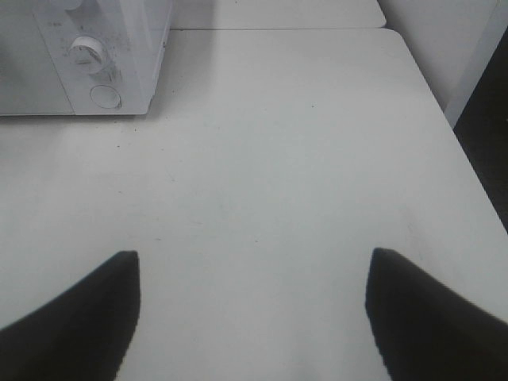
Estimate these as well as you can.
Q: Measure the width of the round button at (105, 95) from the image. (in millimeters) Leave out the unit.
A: 35
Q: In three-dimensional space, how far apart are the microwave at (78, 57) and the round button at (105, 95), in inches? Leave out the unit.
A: 2.6
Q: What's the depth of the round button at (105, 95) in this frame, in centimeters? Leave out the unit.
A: 49.0
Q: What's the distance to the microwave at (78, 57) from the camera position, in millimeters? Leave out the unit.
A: 430
